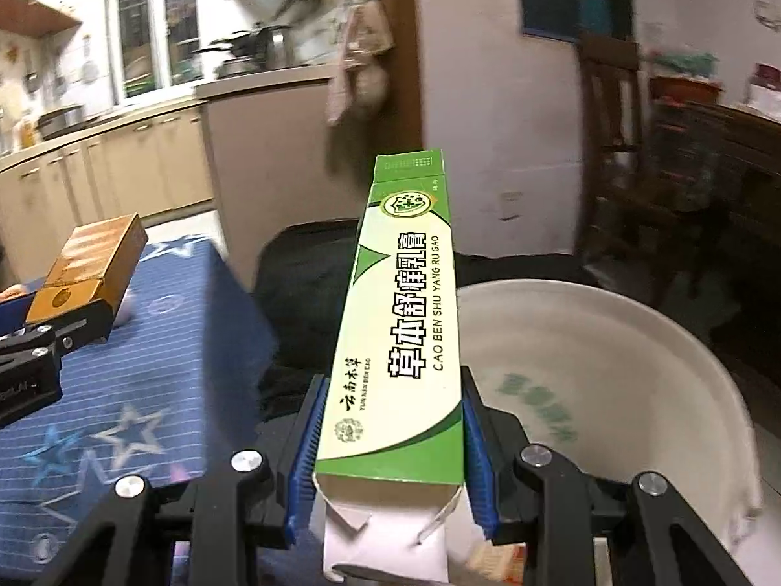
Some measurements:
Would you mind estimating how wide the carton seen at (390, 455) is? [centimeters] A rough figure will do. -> ~3 cm.
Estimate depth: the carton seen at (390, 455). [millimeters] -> ~87 mm.
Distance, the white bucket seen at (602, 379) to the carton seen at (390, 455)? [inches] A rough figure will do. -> ~11 in.
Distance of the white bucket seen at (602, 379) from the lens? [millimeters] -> ~299 mm.
